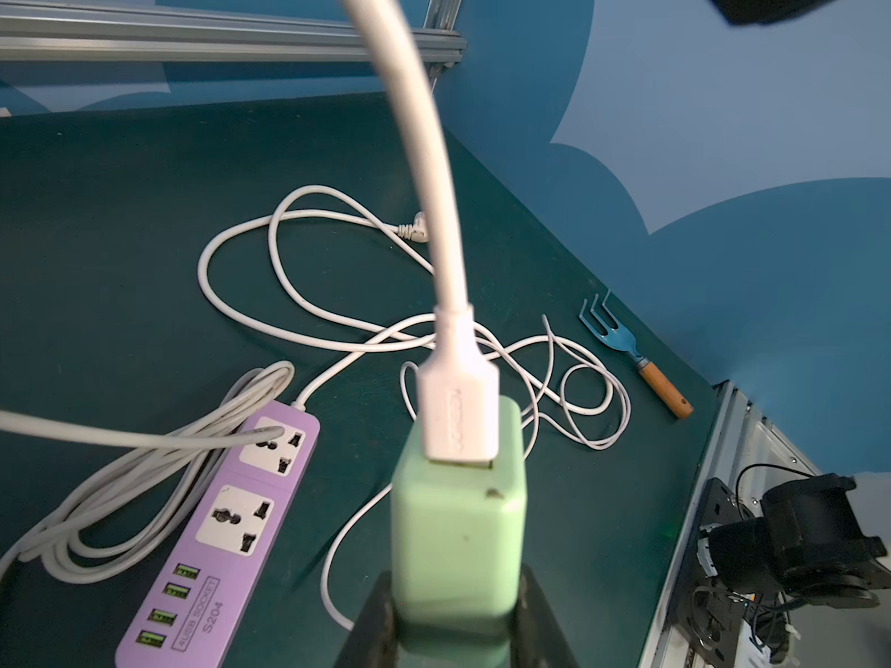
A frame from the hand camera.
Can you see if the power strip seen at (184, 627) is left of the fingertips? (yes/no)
Yes
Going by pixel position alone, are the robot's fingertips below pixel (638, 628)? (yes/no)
No.
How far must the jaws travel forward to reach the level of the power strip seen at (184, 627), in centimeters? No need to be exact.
Still 6 centimeters.
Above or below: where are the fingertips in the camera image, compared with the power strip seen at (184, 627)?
In the camera image, the fingertips are above the power strip seen at (184, 627).
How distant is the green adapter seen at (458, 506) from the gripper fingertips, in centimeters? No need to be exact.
Distance is 4 centimeters.
